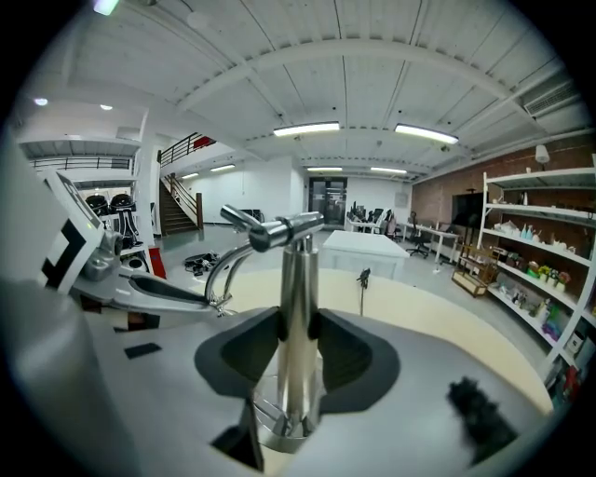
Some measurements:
<question>From this vantage point, how far off is the spot at pixel 250,160 (m)?</question>
<answer>about 4.54 m</answer>
<question>Tell me whether the spot at pixel 251,134 is closer to the camera than the spot at pixel 219,187. Reply YES or NO.</question>
<answer>YES</answer>
<question>How far is it from the spot at pixel 276,172 over to the spot at pixel 362,188 (m)?</question>
<answer>about 3.33 m</answer>
<question>Which of the spot at pixel 318,207 and the spot at pixel 321,150 is the camera farther from?</question>
<answer>the spot at pixel 318,207</answer>
<question>What distance separates the spot at pixel 362,188 from the camera (m)?</question>
<answer>about 5.05 m</answer>
<question>Report the depth value at the spot at pixel 276,172. Report lengths in m.</question>
<answer>about 4.47 m</answer>
